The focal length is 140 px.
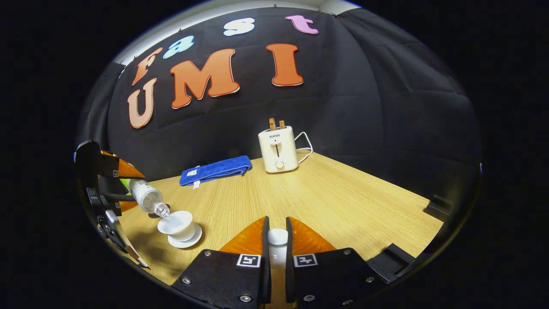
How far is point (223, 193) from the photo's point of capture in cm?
42.5

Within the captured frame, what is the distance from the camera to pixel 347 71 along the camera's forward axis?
56.0 centimetres

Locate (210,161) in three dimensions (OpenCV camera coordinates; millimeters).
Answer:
(-364, 18, 712)

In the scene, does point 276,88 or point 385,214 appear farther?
point 276,88

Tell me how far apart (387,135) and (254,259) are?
86.2cm

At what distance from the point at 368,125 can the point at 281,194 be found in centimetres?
65.2

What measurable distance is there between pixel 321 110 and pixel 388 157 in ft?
1.694

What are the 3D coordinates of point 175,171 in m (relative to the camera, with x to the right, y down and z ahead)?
(-0.612, 0.088, 0.679)

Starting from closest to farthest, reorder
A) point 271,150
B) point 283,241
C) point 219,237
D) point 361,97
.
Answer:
point 283,241 → point 219,237 → point 271,150 → point 361,97

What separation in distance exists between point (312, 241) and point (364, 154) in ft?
2.530

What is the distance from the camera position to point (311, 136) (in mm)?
758

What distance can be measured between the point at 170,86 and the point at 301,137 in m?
0.849

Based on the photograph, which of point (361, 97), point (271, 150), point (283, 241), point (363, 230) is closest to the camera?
point (283, 241)

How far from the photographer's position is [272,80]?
2.003ft

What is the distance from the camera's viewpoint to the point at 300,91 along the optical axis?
2.134 ft

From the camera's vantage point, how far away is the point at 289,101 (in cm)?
66.7

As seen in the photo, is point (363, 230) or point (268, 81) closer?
point (363, 230)

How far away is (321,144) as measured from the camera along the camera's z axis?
772mm

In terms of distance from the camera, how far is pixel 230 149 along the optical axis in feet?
2.330

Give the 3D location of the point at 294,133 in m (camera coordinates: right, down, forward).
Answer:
(0.108, -0.154, 0.742)

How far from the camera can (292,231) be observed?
4.25 inches

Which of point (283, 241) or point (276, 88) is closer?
point (283, 241)

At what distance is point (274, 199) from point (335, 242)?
0.665 feet
